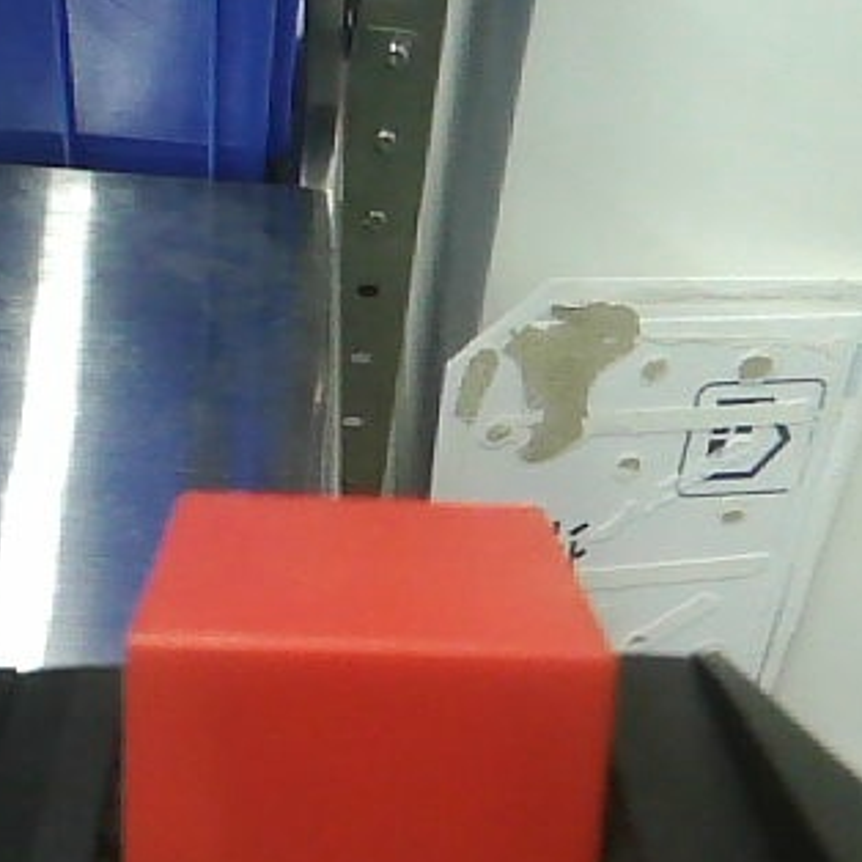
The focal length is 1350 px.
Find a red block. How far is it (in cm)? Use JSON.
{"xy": [371, 679], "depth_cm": 9.0}
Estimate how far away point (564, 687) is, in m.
0.091
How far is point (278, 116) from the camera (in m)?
0.604
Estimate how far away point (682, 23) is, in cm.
77.2
